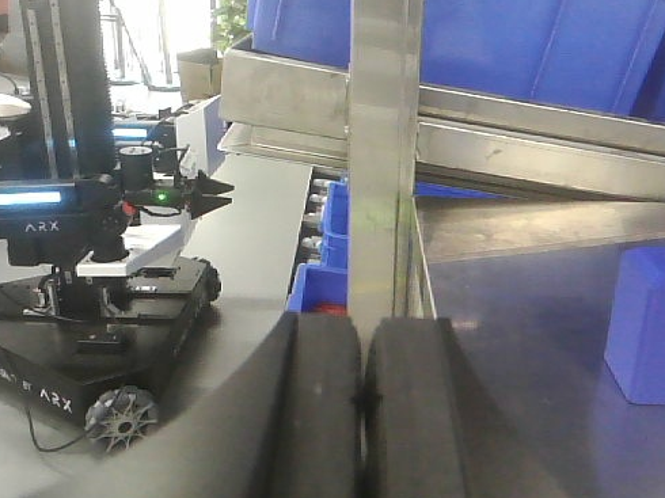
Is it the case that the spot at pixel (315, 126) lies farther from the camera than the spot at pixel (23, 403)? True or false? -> false
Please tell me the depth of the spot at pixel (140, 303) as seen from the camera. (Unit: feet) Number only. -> 5.6
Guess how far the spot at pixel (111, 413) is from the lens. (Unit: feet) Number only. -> 4.7
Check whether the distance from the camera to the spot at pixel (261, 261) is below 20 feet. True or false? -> true
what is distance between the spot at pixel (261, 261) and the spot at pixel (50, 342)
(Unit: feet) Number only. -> 2.8
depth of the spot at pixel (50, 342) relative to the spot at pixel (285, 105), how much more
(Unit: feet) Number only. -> 2.9
